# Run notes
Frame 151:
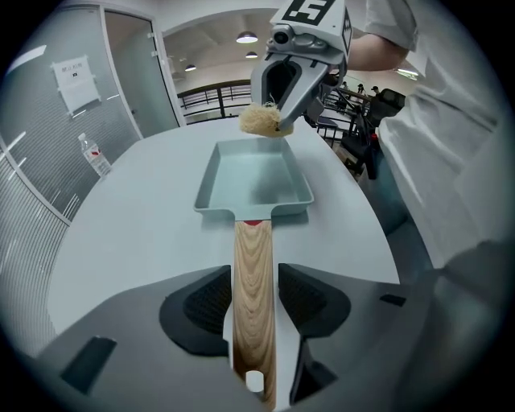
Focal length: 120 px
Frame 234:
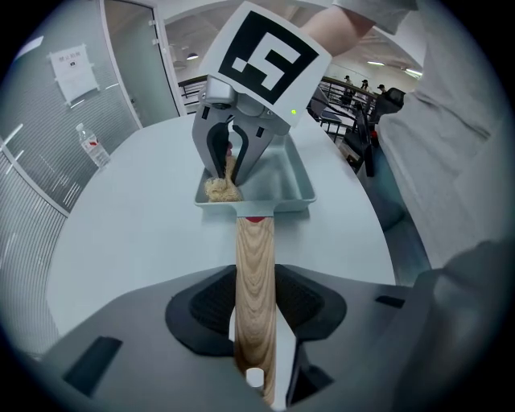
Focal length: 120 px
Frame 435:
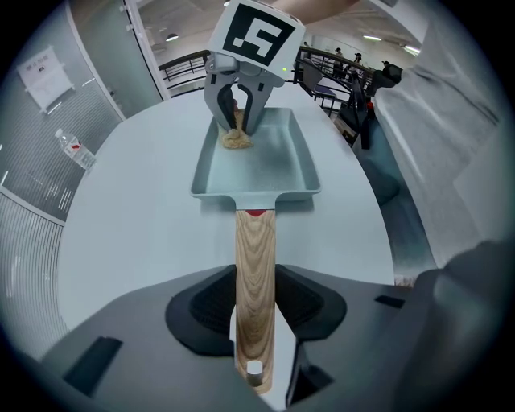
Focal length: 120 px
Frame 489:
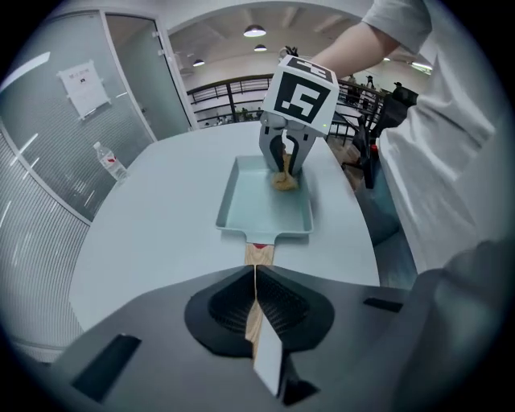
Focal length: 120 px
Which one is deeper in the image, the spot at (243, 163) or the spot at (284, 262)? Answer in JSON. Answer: {"value": "spot at (243, 163)"}
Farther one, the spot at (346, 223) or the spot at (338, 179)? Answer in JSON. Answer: {"value": "spot at (338, 179)"}
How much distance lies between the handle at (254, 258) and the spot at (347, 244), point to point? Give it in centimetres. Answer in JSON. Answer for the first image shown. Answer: {"value_cm": 13.9}
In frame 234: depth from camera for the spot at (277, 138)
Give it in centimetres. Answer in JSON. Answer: {"value_cm": 24.7}
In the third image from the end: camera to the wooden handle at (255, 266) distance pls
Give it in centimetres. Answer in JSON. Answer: {"value_cm": 10.0}
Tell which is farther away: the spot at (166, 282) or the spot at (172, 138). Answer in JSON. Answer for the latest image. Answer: {"value": "spot at (172, 138)"}
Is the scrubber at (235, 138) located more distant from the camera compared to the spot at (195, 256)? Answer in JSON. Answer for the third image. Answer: {"value": true}
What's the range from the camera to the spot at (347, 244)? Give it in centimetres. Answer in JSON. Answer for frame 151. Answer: {"value_cm": 14.4}
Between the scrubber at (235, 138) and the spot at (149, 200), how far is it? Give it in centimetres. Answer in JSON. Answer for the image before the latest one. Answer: {"value_cm": 18.8}
